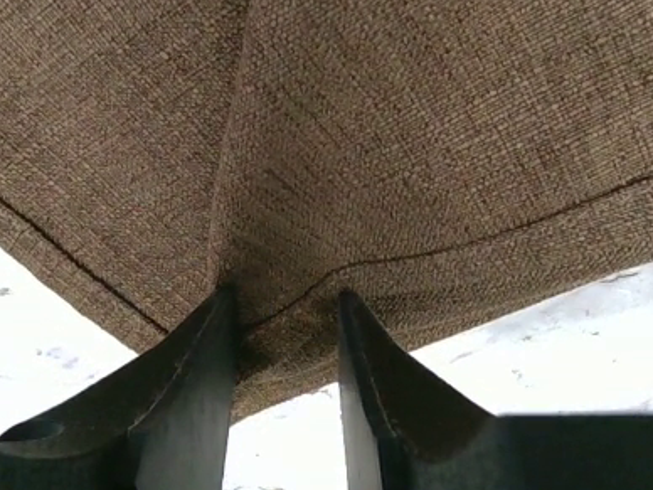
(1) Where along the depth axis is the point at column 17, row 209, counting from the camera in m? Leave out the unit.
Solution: 0.133
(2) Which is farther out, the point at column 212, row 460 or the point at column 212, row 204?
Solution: point at column 212, row 204
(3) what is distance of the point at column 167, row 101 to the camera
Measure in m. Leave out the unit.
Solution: 0.116
